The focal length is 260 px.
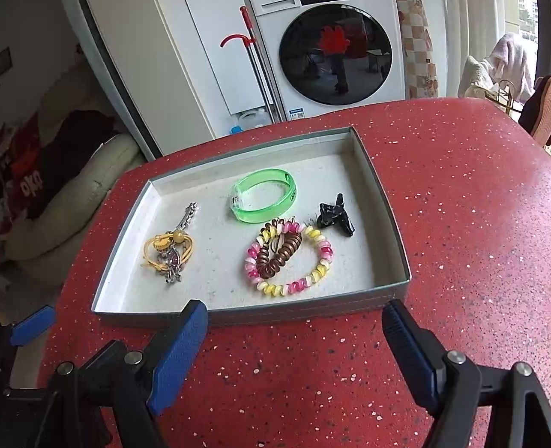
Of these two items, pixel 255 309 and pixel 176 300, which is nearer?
pixel 255 309

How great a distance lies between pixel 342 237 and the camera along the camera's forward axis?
0.742ft

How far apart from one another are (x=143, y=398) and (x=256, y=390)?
12.9cm

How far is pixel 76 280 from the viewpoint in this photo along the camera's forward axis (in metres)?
0.32

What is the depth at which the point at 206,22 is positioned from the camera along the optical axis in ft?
2.88

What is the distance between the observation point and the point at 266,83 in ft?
3.08

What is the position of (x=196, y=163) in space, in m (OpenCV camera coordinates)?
(-0.107, -0.080, 0.336)

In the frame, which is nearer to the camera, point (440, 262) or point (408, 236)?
point (440, 262)

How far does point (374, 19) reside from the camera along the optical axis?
0.81 meters

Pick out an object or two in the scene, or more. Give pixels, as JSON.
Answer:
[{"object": "brown coil hair tie", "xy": [277, 257]}]

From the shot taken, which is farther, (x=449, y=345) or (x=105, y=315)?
(x=105, y=315)

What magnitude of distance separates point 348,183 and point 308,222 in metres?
0.07

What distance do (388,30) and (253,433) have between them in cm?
130.9

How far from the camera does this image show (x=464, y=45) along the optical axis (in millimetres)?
669

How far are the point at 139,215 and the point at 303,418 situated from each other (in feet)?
0.99

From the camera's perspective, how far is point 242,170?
1.109ft

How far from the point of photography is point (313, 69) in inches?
39.97

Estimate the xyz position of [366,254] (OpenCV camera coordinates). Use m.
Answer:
(0.075, 0.025, 0.207)
